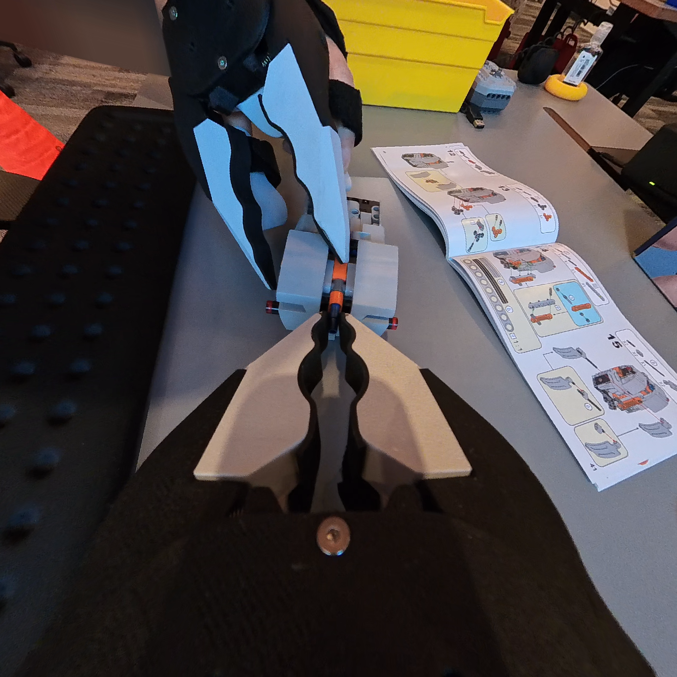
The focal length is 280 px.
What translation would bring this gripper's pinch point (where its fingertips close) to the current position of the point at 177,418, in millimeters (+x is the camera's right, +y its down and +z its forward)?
(-86, 57, 2)

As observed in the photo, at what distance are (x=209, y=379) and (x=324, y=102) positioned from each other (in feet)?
0.52

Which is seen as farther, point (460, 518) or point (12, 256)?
point (12, 256)

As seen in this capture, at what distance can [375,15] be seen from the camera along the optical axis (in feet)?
1.00

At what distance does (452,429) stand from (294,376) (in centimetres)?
4.9

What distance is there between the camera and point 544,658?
0.125 feet

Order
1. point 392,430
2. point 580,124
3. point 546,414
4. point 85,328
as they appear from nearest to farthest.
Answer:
point 392,430 < point 85,328 < point 546,414 < point 580,124

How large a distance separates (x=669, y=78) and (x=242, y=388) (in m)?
2.94

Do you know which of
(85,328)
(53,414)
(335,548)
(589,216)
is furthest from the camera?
(589,216)

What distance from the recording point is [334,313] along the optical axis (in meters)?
0.15

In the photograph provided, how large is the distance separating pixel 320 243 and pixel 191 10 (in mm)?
132

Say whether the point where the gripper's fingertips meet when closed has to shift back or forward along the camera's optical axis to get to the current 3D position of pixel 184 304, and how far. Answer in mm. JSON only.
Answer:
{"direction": "forward", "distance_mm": 39}

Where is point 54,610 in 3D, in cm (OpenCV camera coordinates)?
(-10.0, 9.6, 10.1)

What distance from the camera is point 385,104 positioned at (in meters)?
0.39

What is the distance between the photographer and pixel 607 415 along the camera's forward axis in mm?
188

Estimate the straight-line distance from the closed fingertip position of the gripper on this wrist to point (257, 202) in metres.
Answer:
0.10

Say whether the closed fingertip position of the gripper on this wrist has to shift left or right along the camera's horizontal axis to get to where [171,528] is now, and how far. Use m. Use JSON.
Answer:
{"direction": "left", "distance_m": 0.031}

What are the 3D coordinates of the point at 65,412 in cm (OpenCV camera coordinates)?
(-12.6, 3.4, 13.1)

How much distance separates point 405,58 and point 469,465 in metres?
0.46

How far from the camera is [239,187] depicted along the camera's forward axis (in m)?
0.17

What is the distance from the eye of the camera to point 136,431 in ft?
0.48

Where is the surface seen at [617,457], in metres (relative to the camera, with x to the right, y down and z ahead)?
(0.171, 0.073, 0.175)

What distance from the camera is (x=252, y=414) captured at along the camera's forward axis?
3.09 inches

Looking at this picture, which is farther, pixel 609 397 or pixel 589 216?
pixel 589 216

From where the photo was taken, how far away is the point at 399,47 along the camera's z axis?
33.2 centimetres

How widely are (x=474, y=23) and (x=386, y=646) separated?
0.51m
